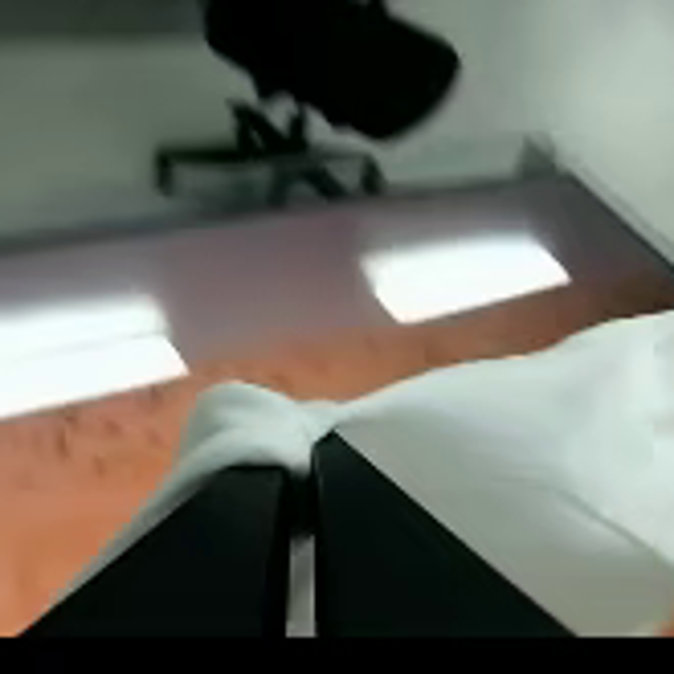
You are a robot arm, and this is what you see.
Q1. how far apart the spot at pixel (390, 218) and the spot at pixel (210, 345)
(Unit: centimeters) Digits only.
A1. 35.6

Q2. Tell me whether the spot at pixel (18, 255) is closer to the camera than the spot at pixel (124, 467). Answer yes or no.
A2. No.

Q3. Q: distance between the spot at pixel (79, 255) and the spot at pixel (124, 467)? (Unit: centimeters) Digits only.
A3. 27.9

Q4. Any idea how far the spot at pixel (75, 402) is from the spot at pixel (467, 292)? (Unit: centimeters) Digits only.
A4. 49.2

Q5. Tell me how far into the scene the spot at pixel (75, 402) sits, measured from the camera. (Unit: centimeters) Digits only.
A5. 85.8

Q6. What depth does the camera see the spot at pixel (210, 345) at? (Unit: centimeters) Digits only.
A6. 95.2

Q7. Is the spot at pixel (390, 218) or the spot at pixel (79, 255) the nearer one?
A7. spot at pixel (79, 255)

